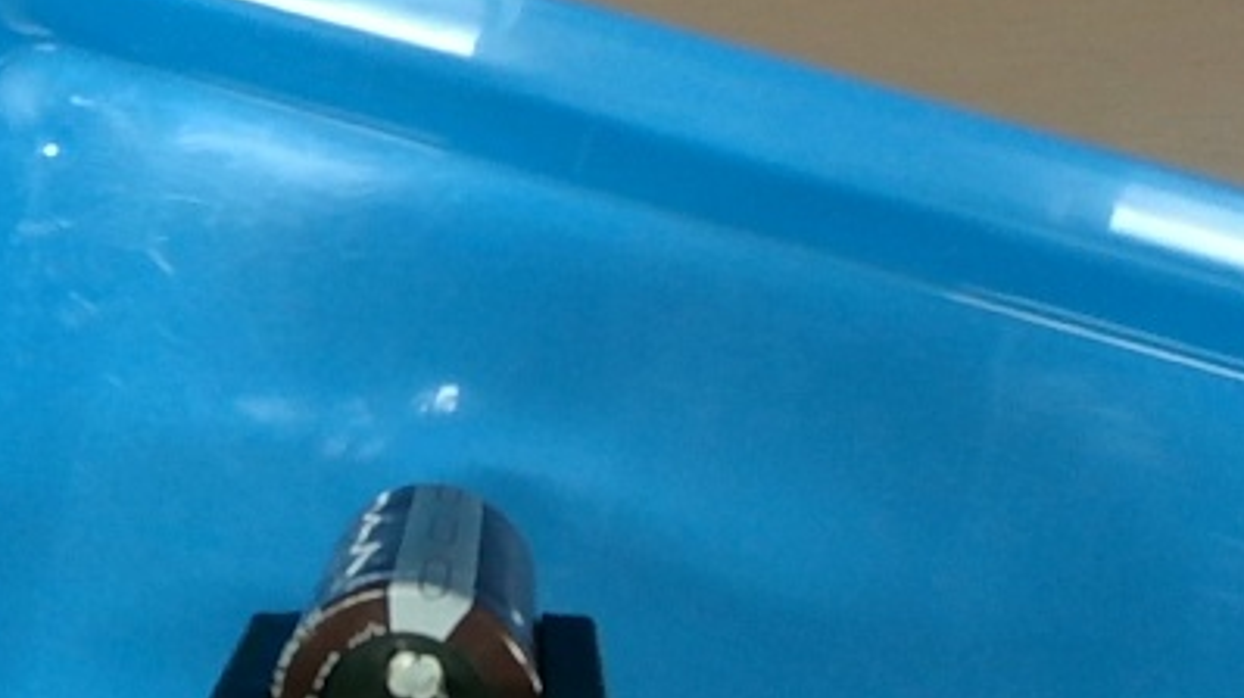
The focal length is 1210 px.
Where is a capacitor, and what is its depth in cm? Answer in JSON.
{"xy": [409, 665], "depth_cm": 13.4}
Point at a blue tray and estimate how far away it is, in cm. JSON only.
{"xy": [993, 472], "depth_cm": 19.5}
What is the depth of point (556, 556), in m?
0.20
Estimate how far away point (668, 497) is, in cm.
19.6
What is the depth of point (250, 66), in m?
0.18
